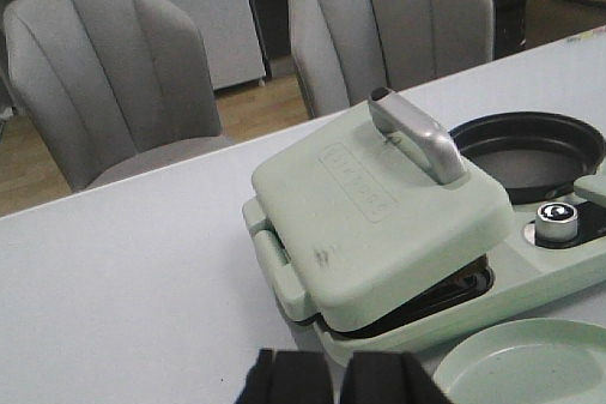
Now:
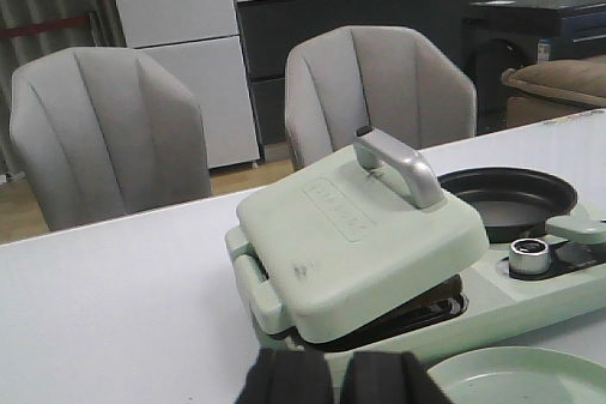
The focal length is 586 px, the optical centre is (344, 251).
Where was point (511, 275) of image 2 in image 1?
[538, 242]
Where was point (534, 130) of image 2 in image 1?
[557, 50]
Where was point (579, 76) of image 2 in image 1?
out of view
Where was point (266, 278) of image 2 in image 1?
[288, 260]
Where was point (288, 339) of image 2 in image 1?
[314, 325]
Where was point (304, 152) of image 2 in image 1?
[314, 84]
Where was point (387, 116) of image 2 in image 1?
[399, 35]
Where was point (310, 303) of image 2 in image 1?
[334, 294]
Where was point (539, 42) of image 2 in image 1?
out of view
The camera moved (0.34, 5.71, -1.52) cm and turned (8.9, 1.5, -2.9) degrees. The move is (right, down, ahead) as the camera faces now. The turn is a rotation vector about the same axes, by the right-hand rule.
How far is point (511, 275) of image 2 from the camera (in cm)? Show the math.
Match in image 1: (538, 242)
Lens distortion: small
Without the rotation = (538, 242) rotated by (-8.9, -1.5, 2.9) degrees = (521, 343)
Shift in y = 343 - 275 = 68 px
Pixels from centre = 343 - 251 = 92 px
Depth = (focal length × move down - pixels from centre × move ahead) / shift = (586 × 5.71 - 92 × (-1.52)) / 68 = (3346.06 - (-139.84)) / 68 = 3485.9 / 68 = 51.3 cm
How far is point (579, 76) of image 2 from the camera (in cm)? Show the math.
Match in image 1: out of view, so can't triangulate
Depth by eye ≈ 171.4 cm
